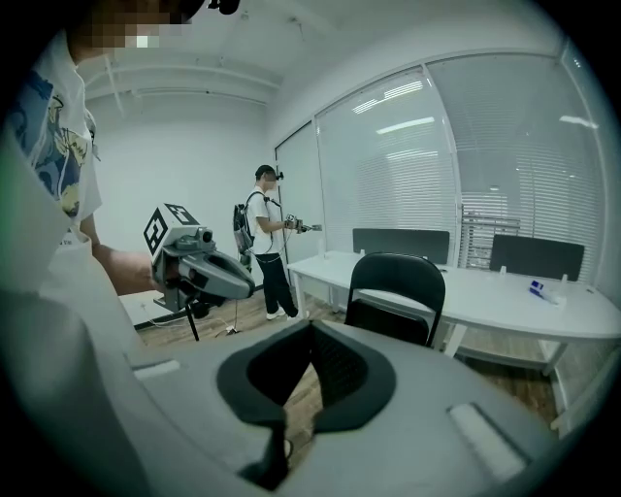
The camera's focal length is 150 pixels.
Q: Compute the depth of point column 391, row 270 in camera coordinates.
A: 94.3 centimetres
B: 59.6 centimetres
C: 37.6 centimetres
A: B
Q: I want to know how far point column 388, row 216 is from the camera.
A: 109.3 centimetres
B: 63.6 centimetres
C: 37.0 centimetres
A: A
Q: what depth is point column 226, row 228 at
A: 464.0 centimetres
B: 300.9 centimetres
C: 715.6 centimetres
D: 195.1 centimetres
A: D
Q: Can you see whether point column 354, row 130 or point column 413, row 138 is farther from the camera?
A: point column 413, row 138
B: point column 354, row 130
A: B
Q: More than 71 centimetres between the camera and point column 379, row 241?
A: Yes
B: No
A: A
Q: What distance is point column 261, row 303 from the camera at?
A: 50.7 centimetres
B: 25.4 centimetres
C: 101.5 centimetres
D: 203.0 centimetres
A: D
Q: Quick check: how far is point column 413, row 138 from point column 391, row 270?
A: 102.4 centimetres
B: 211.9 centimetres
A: A
